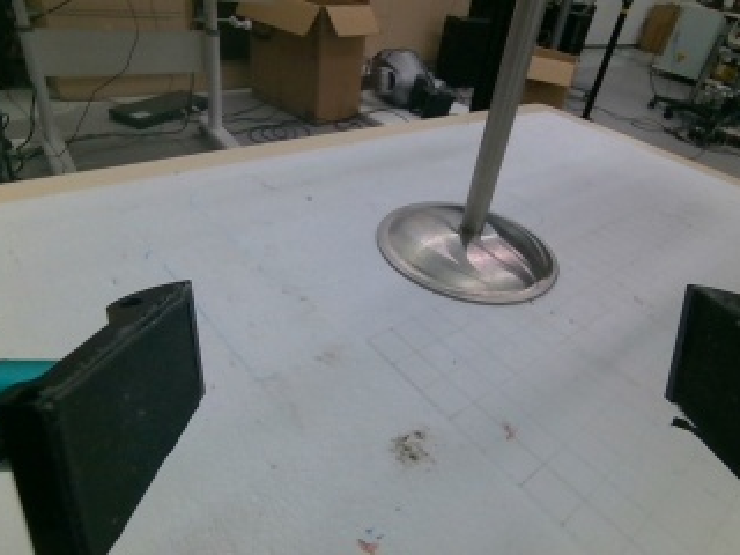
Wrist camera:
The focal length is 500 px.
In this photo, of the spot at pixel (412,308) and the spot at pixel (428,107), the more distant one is the spot at pixel (428,107).
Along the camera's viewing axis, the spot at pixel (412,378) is 11.4 inches out.
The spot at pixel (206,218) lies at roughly 15.9 inches from the camera.
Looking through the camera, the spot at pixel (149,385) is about 2.9 inches away.
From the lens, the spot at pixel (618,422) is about 11.0 inches away.
